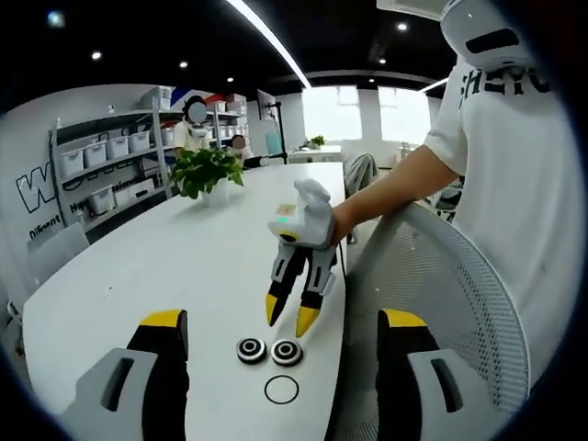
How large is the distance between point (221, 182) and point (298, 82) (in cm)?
567.0

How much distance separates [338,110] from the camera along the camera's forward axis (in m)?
4.959

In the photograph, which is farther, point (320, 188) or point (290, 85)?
point (290, 85)

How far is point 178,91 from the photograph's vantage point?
8.895 ft

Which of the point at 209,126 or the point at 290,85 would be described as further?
the point at 290,85

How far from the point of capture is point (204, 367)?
21.0cm

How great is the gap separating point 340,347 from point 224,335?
0.183 meters

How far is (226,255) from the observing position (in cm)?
49.5

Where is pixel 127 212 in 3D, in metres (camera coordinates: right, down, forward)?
(-2.295, -0.163, 2.037)

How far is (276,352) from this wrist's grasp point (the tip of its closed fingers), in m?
0.159

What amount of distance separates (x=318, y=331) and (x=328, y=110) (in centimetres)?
603.7

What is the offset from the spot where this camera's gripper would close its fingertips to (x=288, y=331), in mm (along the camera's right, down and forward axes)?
(-7, 110, 159)

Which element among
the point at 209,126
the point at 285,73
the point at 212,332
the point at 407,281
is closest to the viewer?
the point at 407,281

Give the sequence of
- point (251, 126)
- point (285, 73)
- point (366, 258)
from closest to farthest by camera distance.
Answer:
point (366, 258) < point (285, 73) < point (251, 126)

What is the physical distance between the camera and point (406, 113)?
440.7cm

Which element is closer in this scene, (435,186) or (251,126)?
(435,186)

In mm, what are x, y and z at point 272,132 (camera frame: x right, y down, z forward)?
(-203, -1062, 2084)

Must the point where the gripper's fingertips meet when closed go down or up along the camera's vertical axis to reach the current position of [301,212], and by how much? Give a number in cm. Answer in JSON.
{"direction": "up", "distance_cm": 7.2}

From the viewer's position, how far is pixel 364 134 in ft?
16.549

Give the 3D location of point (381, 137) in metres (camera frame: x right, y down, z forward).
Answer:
(2.732, -2.586, 4.927)

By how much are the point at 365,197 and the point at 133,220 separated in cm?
119.9

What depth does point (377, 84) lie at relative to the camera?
429.4cm

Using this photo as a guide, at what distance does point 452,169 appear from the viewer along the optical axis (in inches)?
8.41

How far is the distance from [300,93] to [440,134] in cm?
617.7

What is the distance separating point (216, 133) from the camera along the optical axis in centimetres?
327.4

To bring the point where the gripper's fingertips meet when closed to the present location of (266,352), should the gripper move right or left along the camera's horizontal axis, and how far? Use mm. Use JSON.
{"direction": "left", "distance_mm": 37}

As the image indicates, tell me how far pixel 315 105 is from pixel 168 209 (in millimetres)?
5578
